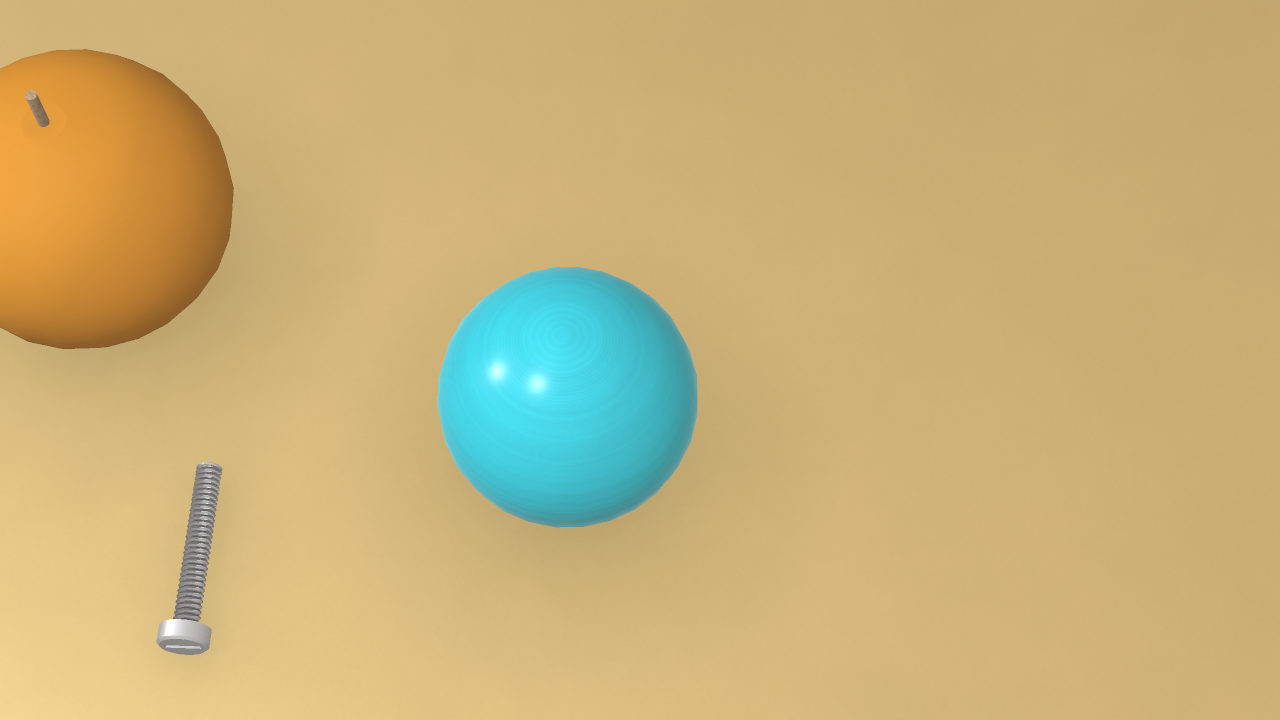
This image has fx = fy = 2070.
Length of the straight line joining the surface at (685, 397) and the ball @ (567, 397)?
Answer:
That's roughly 0.03 m.
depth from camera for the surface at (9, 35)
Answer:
The surface at (9, 35) sits about 0.54 m away.
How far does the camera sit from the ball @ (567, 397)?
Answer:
Maybe 0.42 m.
